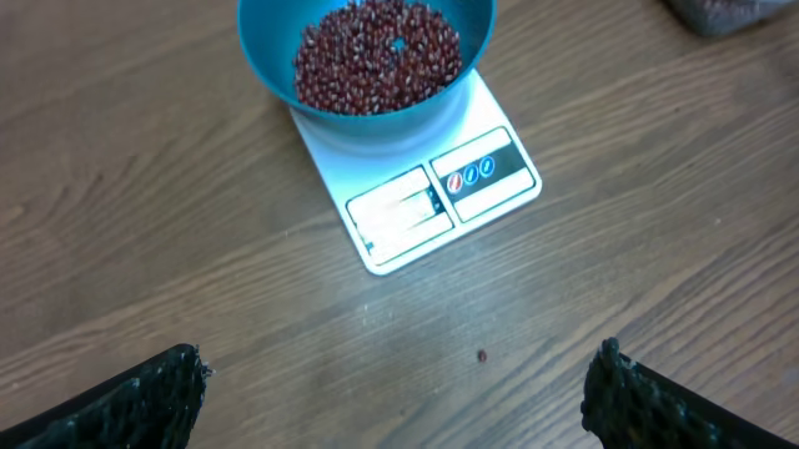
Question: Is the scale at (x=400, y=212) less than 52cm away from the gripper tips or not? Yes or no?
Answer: yes

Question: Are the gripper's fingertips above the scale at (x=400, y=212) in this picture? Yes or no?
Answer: No.

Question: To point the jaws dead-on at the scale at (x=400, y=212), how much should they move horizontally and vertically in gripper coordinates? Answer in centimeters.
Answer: The alignment correction needed for the scale at (x=400, y=212) in the gripper's own frame is 0.1cm to the left and 5.6cm down.

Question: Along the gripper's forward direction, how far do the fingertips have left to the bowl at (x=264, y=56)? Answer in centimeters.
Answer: Only counting the approach direction, the bowl at (x=264, y=56) is forward of the fingertip plane by 23.2cm.

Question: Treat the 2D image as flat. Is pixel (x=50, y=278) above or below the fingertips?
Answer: Pixel (x=50, y=278) appears above the fingertips in the 2D image.

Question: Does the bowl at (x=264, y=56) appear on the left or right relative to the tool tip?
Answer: To reach the bowl at (x=264, y=56), the hand has to go left.

